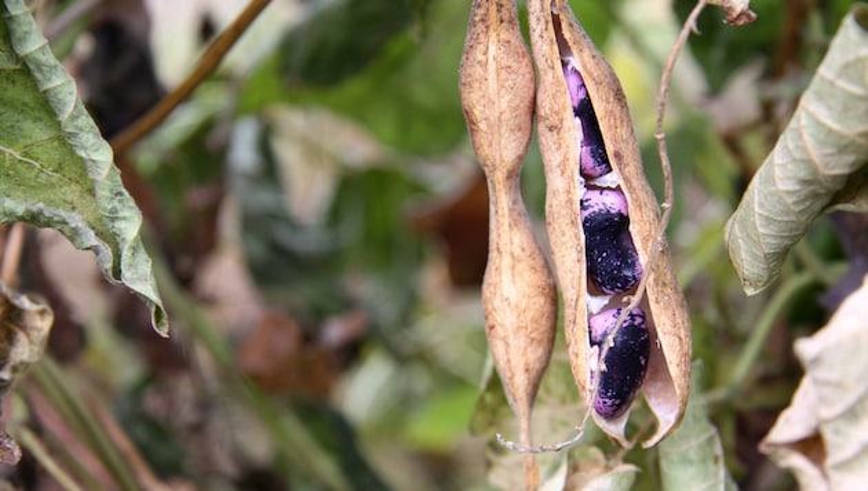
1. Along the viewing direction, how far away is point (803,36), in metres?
0.424 metres
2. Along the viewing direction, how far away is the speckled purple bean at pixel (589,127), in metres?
0.306 metres
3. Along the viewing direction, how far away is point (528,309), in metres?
0.312 metres
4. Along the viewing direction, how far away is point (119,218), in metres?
0.303 metres
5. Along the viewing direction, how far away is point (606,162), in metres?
0.306 metres
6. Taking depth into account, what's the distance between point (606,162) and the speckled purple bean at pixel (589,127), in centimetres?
0.7 centimetres
